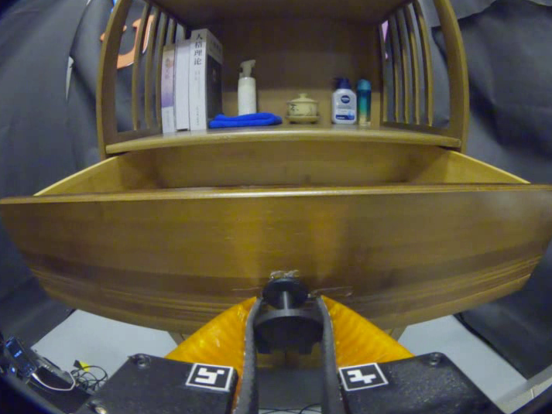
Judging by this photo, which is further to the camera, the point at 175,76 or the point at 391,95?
the point at 391,95

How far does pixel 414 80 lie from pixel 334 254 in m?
0.462

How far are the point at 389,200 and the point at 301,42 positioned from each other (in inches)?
24.57

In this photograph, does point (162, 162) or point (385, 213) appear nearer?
point (385, 213)

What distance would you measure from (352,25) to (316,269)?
2.348 ft

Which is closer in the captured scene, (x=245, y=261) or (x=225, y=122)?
(x=245, y=261)

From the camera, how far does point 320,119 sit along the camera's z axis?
59.9 centimetres

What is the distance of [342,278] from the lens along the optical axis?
13.9 cm

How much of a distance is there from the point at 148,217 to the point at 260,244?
64 mm

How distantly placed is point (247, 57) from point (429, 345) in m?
1.138

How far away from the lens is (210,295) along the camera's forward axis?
0.145 m

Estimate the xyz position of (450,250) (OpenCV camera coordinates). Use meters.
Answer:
(0.114, 0.034, 0.132)

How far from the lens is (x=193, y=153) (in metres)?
0.381

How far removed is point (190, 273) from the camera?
0.455 ft

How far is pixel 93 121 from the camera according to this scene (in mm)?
774

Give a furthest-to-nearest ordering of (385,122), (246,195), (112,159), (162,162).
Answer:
(385,122) → (162,162) → (112,159) → (246,195)

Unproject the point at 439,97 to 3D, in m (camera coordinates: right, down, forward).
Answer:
(0.683, -0.532, 0.785)

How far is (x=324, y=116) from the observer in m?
0.596

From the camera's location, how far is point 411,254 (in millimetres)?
133

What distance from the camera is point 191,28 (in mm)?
474

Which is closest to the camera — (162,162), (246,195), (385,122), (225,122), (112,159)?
(246,195)

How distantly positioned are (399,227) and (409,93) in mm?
467

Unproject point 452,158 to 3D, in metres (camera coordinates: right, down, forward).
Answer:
(0.239, -0.076, 0.271)
